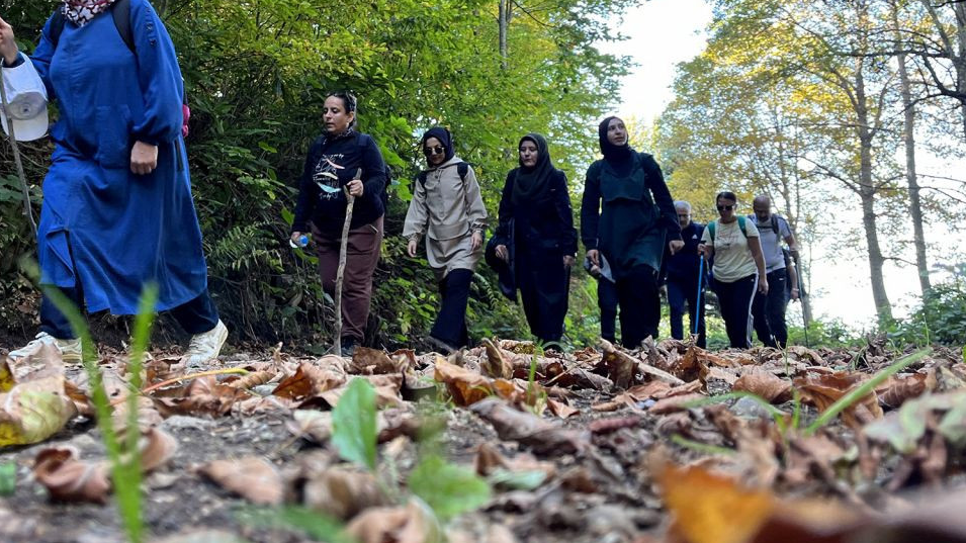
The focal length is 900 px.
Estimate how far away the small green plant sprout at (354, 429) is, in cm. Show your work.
Opposite edges: (359, 377), (357, 465)
True span ≈ 14.1 cm
Span in the image = sqrt((359 - 357)^2 + (465 - 377)^2) = 88 px
Distance from the camera = focal length * true span / span in the image = 900 * 14.1 / 88 = 144.2 cm
